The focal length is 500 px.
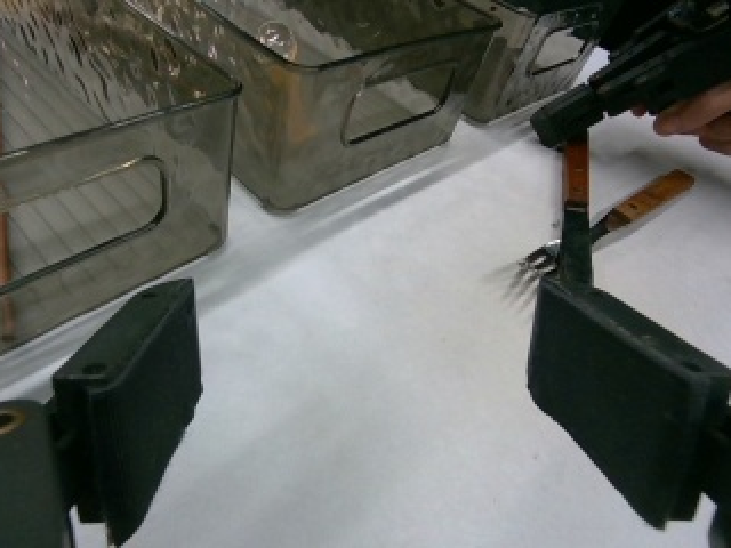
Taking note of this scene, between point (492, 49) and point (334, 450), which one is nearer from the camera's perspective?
point (334, 450)

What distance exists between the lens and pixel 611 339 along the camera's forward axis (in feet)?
0.271

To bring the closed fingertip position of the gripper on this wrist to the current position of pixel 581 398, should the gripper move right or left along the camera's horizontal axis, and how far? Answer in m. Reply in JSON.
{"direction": "right", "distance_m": 0.037}

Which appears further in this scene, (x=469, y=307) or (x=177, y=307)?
(x=469, y=307)

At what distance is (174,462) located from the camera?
15.3cm

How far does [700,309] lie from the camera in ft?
0.894

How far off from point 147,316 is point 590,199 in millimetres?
307

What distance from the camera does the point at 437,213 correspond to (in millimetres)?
276

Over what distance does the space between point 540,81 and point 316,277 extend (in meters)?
0.257

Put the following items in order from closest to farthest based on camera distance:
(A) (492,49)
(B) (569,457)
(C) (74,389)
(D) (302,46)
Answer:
1. (C) (74,389)
2. (B) (569,457)
3. (A) (492,49)
4. (D) (302,46)

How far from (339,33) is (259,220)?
198 millimetres

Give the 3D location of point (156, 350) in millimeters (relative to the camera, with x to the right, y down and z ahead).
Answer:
(-32, 12, 73)

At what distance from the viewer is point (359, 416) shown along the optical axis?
18.1cm

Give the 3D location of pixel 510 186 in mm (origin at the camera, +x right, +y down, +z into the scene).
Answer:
(89, -54, 313)

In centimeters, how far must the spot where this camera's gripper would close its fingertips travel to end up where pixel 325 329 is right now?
9.3

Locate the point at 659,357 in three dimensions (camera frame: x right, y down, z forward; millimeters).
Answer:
(42, 12, 74)

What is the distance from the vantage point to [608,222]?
0.295m

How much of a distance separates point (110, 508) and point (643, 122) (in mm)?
473

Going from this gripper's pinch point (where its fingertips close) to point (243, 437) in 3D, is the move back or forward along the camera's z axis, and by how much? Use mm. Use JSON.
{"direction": "forward", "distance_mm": 51}

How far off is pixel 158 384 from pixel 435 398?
0.137 meters

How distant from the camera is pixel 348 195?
0.267 metres

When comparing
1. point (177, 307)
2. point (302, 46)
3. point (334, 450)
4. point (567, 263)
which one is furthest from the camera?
point (302, 46)

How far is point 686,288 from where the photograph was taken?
0.282 metres

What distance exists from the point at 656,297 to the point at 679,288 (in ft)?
0.067

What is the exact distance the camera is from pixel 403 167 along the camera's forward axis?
29.8 cm

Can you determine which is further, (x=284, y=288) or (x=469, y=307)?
(x=469, y=307)

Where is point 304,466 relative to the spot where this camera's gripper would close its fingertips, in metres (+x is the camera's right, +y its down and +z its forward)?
(-0.021, 0.057, 0.050)
